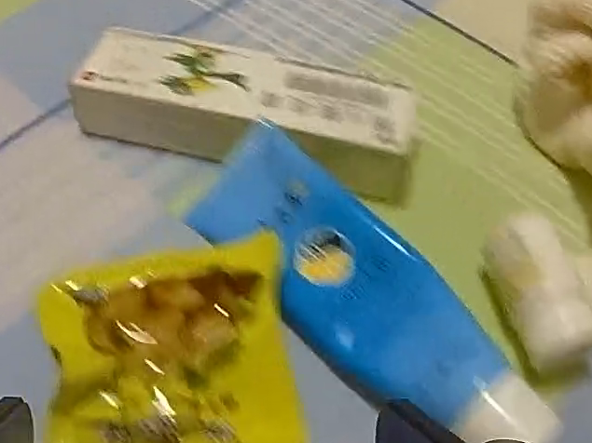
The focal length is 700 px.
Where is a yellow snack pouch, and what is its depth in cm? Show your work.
Location: (180, 401)
Endpoints: (49, 405), (302, 405)
Span in the image = 302 - 49 = 253 px
True span ≈ 7.0 cm
Depth = focal length * true span / span in the image = 700 * 7.0 / 253 = 19.4 cm
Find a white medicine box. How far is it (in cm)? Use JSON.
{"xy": [245, 103], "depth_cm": 23.6}
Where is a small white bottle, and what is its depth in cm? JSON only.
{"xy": [543, 289], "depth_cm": 18.9}
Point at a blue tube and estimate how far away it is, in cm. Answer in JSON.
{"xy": [357, 289], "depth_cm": 20.3}
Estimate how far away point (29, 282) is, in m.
0.226
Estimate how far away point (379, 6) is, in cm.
31.1
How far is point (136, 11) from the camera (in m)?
0.313
